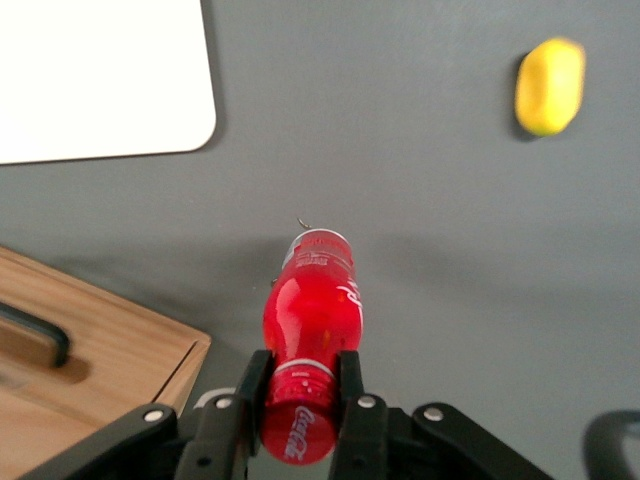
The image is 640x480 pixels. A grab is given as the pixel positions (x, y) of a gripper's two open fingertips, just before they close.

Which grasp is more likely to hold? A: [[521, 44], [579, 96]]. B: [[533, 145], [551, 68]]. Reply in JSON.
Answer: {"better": "A", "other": "finger_hits_object"}

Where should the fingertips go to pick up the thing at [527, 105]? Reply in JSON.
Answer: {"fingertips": [[499, 92], [588, 90]]}

